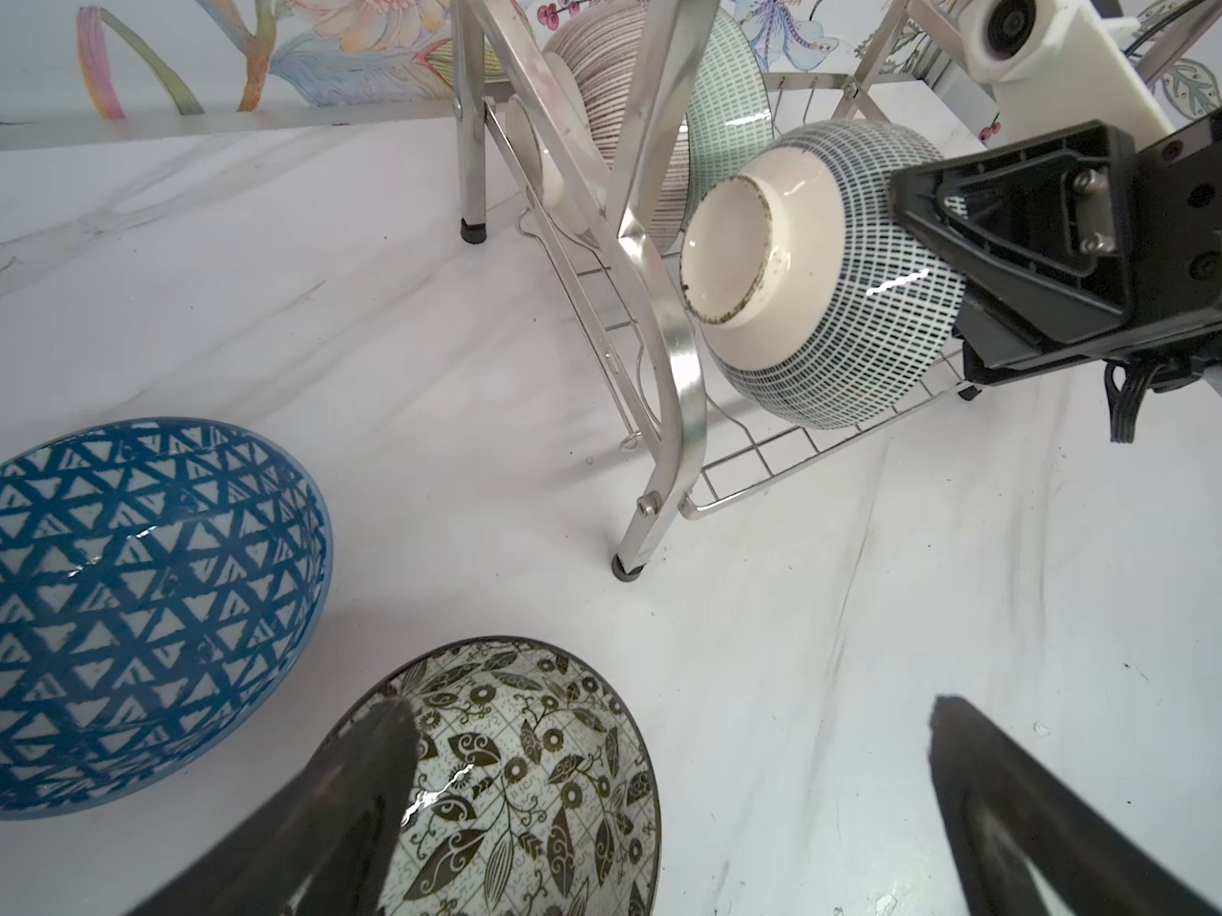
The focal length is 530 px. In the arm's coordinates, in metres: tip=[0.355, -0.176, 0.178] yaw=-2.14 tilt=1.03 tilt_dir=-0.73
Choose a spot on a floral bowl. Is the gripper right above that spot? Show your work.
Floral bowl: pixel (530, 772)
Spot straight below the gripper: (575, 758)
Error right in the picture ≈ -0.016 m
Error up in the picture ≈ -0.004 m
Picture right, in the arm's axes = (cos(yaw), sin(yaw)) = (cos(-2.14), sin(-2.14)) = (-0.539, -0.842)
Picture up, in the arm's axes = (-sin(yaw), cos(yaw)) = (0.842, -0.539)
Move = error right × picture right + error up × picture up = -0.016 × (-0.539, -0.842) + (-0.004) × (0.842, -0.539) = (0.005, 0.016) m
Target = tip + move = (0.355, -0.176) + (0.005, 0.016) = (0.360, -0.160) m
Distance to move = √(0.005² + 0.016²) = 0.017 m
Lined up (within 0.02 m)? 0.017 < 0.02, so yes
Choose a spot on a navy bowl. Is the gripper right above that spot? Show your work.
Navy bowl: pixel (827, 296)
Spot straight below the gripper: (575, 758)
Error right in the picture ≈ 0.055 m
Error up in the picture ≈ 0.118 m
Picture right, in the arm's axes = (cos(yaw), sin(yaw)) = (cos(-2.14), sin(-2.14)) = (-0.539, -0.842)
Picture up, in the arm's axes = (-sin(yaw), cos(yaw)) = (0.842, -0.539)
Move = error right × picture right + error up × picture up = 0.055 × (-0.539, -0.842) + 0.118 × (0.842, -0.539) = (0.070, -0.110) m
Target = tip + move = (0.355, -0.176) + (0.070, -0.110) = (0.425, -0.286) m
Distance to move = √(0.070² + (-0.110)²) = 0.130 m
Lined up (within 0.02 m)? 0.130 ≥ 0.02, so no
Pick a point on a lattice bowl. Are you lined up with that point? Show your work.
Lattice bowl: pixel (111, 608)
Spot straight below the gripper: (575, 758)
Error right in the picture ≈ -0.179 m
Error up in the picture ≈ 0.047 m
Picture right, in the arm's axes = (cos(yaw), sin(yaw)) = (cos(-2.14), sin(-2.14)) = (-0.539, -0.842)
Picture up, in the arm's axes = (-sin(yaw), cos(yaw)) = (0.842, -0.539)
Move = error right × picture right + error up × picture up = -0.179 × (-0.539, -0.842) + 0.047 × (0.842, -0.539) = (0.136, 0.125) m
Target = tip + move = (0.355, -0.176) + (0.136, 0.125) = (0.491, -0.051) m
Distance to move = √(0.136² + 0.125²) = 0.185 m
Lined up (within 0.02 m)? 0.185 ≥ 0.02, so no
